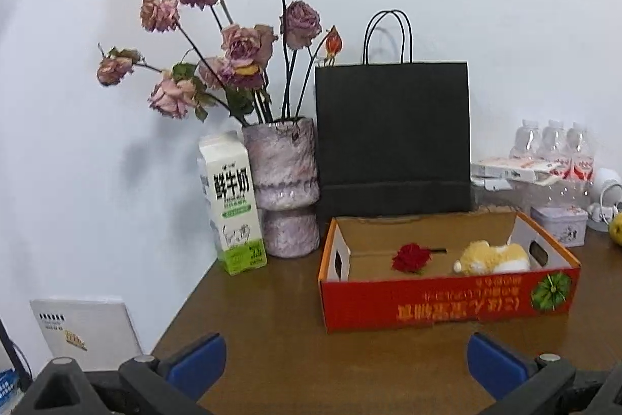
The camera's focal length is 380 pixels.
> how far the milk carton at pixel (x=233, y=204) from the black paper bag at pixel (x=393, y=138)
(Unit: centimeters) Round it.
about 28 cm
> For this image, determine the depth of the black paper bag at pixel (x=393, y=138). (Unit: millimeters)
about 599 mm
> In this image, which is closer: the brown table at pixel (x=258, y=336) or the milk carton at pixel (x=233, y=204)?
the brown table
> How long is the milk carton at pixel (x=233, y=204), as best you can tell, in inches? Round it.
about 9 in
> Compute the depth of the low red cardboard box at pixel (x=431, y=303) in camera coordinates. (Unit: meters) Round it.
about 0.43 m
